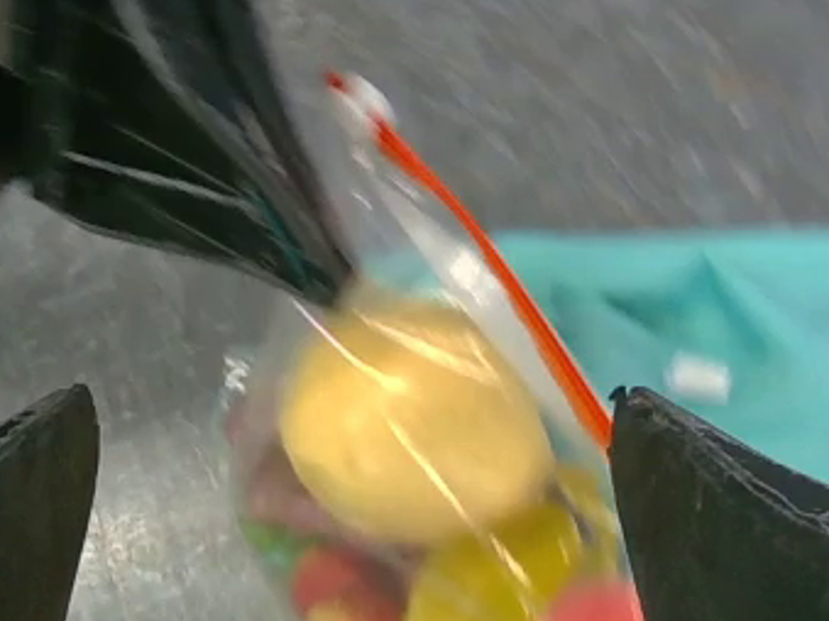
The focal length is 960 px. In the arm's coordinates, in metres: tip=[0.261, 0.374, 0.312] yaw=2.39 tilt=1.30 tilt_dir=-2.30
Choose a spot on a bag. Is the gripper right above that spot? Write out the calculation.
Bag: at (419, 433)
Spot straight below the gripper: (388, 601)
Error right in the image: about 0.013 m
Error up in the image: about 0.029 m
Image right, in the arm's axes = (cos(yaw), sin(yaw)) = (cos(2.39), sin(2.39)) = (-0.731, 0.683)
Image up, in the arm's axes = (-sin(yaw), cos(yaw)) = (-0.683, -0.731)
Move = error right * image right + error up * image up = 0.013 * (-0.731, 0.683) + 0.029 * (-0.683, -0.731) = (-0.029, -0.012) m
Goal = tip + move = (0.261, 0.374) + (-0.029, -0.012) = (0.232, 0.362) m
Distance to move = sqrt((-0.029)^2 + (-0.012)^2) = 0.031 m
Lined up (within 0.02 m)? 0.031 >= 0.02, so no
